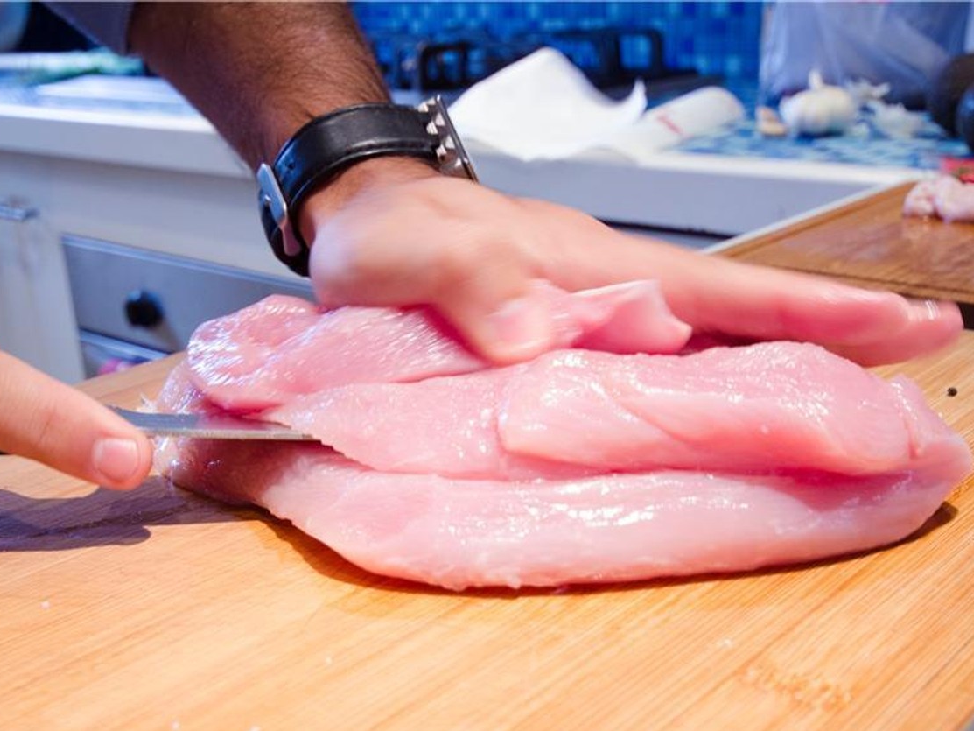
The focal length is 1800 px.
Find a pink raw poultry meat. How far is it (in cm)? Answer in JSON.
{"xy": [592, 477], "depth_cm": 51.6}
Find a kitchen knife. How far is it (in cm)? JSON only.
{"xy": [141, 421], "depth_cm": 53.0}
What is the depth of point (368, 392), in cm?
53.3
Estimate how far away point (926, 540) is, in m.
0.511
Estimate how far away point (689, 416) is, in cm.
50.8
